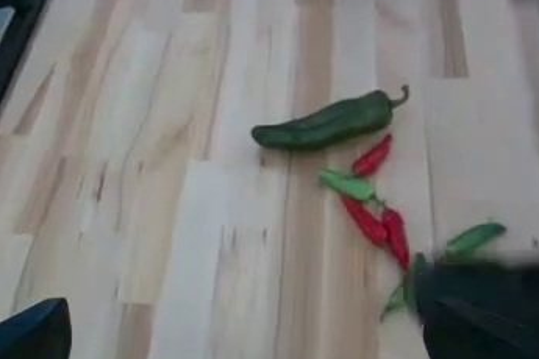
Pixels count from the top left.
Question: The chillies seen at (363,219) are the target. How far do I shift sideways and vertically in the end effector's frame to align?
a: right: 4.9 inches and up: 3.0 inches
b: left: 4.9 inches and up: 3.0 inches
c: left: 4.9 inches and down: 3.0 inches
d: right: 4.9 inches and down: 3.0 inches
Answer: d

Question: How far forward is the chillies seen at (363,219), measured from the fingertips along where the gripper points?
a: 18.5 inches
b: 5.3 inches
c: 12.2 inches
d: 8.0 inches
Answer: c

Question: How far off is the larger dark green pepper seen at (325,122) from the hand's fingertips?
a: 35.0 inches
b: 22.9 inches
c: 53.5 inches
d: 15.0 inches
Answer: d

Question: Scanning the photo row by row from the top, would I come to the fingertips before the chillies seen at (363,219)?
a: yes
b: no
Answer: b

